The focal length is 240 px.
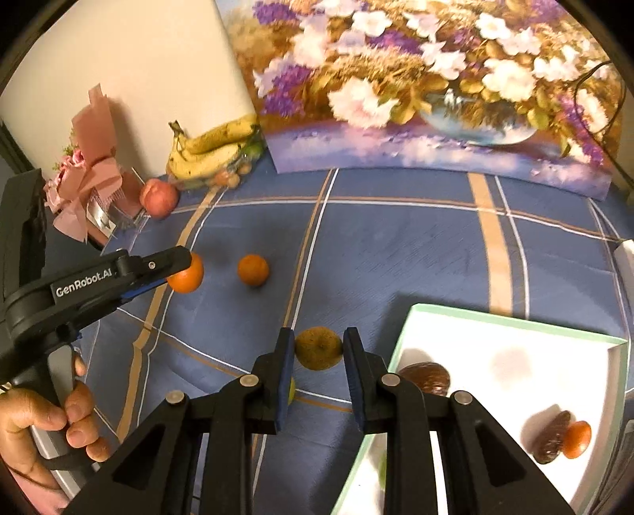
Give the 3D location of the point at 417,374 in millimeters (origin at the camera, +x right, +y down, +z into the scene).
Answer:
(77, 78, 160)

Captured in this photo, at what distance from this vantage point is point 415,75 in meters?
0.196

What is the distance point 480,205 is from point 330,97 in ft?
0.751

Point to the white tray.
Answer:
(610, 348)

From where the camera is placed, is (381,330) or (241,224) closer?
(381,330)

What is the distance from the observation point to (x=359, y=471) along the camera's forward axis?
0.152 metres

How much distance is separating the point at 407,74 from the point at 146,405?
0.536 metres

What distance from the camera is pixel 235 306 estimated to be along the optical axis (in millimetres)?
268

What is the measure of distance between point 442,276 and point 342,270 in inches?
4.02

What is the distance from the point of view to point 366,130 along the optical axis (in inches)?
10.85

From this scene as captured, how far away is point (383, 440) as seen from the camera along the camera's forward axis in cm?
16.1

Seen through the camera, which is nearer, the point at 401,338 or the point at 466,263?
the point at 401,338

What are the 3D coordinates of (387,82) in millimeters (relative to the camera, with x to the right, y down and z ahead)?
(85, -225, 215)

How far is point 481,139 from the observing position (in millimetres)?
224

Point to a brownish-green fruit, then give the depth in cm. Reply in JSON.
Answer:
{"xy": [319, 348], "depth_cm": 11.5}

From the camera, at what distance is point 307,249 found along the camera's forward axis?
274 mm

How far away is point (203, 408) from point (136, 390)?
315 mm

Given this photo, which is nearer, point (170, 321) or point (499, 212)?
point (499, 212)

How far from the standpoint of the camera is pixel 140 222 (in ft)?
1.520
